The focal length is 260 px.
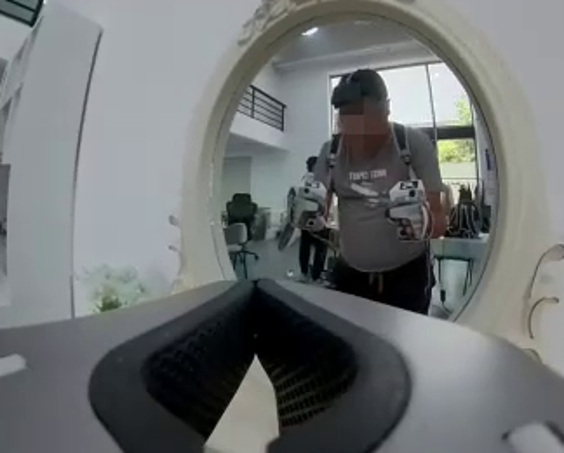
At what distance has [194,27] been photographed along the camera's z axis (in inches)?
18.62

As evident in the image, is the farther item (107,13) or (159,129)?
(107,13)

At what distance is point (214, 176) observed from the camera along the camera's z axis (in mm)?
484

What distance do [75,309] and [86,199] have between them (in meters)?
0.48

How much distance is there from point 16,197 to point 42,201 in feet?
0.32

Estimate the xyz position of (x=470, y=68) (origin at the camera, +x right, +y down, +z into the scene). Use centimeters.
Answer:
(25.0, -18.1, 25.8)

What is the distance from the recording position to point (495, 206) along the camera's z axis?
0.29 m

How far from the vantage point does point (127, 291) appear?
51.6 centimetres

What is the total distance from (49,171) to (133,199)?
50.2 cm

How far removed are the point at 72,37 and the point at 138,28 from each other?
1.340 feet

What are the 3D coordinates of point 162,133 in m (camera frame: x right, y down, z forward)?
(-0.281, -0.207, 0.549)

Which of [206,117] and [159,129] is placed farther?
[159,129]

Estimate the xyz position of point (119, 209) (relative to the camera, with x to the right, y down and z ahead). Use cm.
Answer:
(-45.5, -2.5, 67.1)

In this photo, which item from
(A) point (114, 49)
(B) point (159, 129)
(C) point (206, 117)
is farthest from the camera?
(A) point (114, 49)

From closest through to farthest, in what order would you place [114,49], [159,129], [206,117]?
[206,117] < [159,129] < [114,49]

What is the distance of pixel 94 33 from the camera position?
29.12 inches

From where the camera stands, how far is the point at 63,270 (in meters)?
0.88

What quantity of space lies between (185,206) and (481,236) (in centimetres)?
48.2

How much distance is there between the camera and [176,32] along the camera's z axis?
1.656 feet

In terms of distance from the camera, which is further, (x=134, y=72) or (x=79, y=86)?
(x=79, y=86)

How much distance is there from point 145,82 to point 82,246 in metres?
0.65

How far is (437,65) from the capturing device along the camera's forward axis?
29.1 cm

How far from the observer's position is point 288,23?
355 mm
